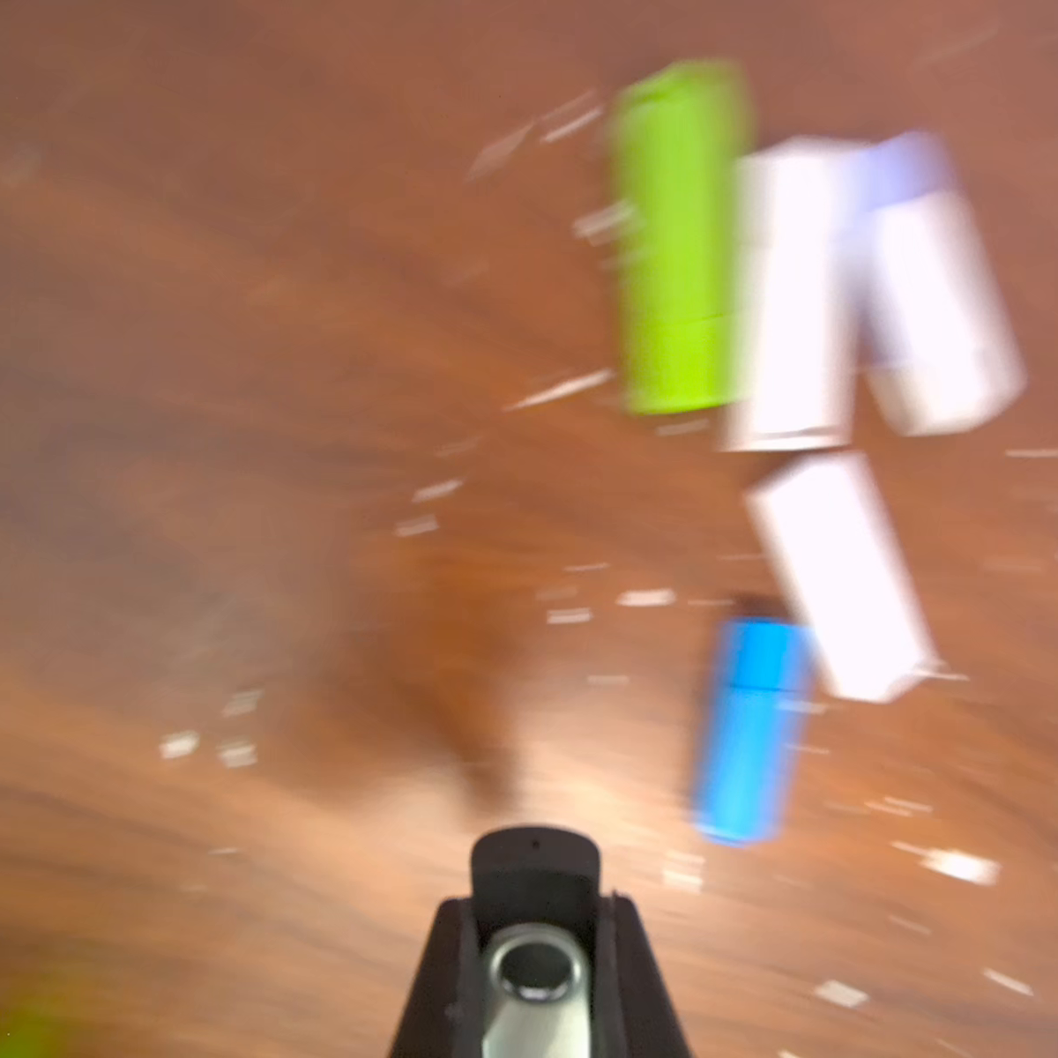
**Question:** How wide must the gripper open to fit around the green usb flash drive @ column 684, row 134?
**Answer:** 22 millimetres

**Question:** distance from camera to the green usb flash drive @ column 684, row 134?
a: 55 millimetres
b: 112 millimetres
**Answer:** b

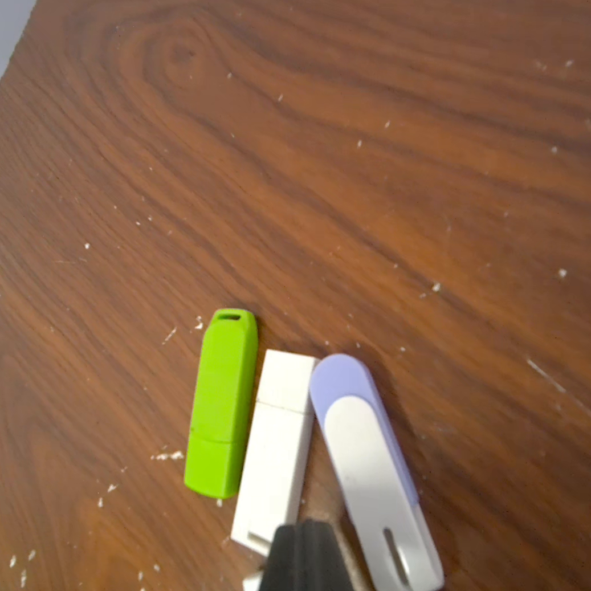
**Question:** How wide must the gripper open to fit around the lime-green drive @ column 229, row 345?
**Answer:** 20 millimetres

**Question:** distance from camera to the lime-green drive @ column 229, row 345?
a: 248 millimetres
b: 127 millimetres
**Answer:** b

